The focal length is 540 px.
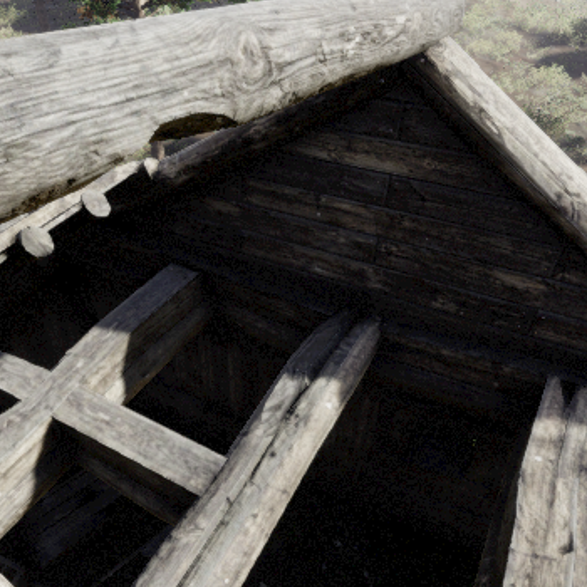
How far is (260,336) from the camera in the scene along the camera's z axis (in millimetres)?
6390

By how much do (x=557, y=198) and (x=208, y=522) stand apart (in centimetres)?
354

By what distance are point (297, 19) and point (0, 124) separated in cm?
157

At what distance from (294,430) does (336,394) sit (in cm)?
59

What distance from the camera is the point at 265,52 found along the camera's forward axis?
7.40ft

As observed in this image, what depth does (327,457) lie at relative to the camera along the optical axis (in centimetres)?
759

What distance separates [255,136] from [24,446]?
341 centimetres

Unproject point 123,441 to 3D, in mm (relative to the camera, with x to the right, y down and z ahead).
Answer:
(-1396, 1214, 4158)

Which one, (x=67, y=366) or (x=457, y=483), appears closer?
(x=67, y=366)

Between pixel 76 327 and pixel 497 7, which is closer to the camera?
pixel 76 327

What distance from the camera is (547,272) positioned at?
479 centimetres

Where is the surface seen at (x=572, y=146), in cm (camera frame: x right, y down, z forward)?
(784, -409, 1661)

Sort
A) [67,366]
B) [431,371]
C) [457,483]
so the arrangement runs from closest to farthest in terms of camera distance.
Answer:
[67,366]
[431,371]
[457,483]

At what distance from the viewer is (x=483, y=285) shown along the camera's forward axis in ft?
16.6

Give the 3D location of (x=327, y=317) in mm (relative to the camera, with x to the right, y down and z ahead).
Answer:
(328, 277, 5676)

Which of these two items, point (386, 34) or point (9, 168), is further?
point (386, 34)

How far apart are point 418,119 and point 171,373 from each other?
5.29 metres

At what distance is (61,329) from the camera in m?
7.97

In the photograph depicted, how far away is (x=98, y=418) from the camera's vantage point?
170 inches

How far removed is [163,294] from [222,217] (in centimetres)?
106

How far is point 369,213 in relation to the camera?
5195mm

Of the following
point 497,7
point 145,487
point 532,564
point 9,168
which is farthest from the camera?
point 497,7

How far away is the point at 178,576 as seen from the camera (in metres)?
3.35
